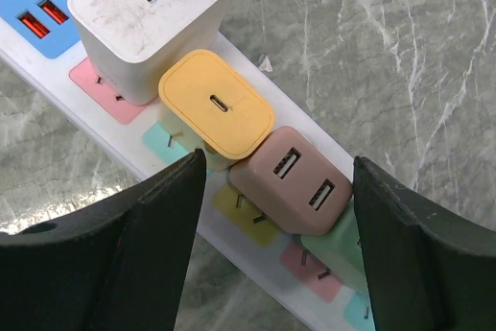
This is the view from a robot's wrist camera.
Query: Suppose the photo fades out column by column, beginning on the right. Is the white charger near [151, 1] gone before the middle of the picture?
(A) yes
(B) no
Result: B
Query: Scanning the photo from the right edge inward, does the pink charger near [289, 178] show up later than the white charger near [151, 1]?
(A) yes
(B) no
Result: B
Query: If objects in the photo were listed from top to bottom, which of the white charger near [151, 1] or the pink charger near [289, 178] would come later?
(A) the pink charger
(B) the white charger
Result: A
